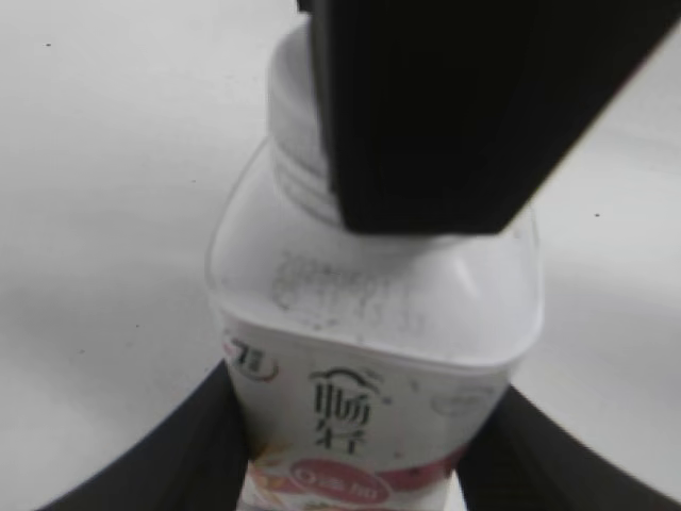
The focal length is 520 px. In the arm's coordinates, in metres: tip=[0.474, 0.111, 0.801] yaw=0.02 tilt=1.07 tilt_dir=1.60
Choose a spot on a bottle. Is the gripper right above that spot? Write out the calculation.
Bottle: pixel (374, 352)
Where the gripper would land: (350, 442)
Gap right in the image ≈ 0.003 m
Gap up in the image ≈ -0.020 m, ignoring height (the point only appears above the landing spot because of the viewpoint)
Image right, in the arm's axes = (cos(yaw), sin(yaw)) = (cos(0.02), sin(0.02)) = (1.000, 0.020)
Image up, in the arm's axes = (-sin(yaw), cos(yaw)) = (-0.020, 1.000)
Move = gap right × image right + gap up × image up = 0.003 × (1.000, 0.020) + (-0.020) × (-0.020, 1.000) = (0.003, -0.020) m
Target = tip + move = (0.474, 0.111) + (0.003, -0.020) = (0.477, 0.091) m
Distance to move = √(0.003² + (-0.020)²) = 0.02022 m
Lined up (within 0.02 m)? 0.02022 ≥ 0.02, so no
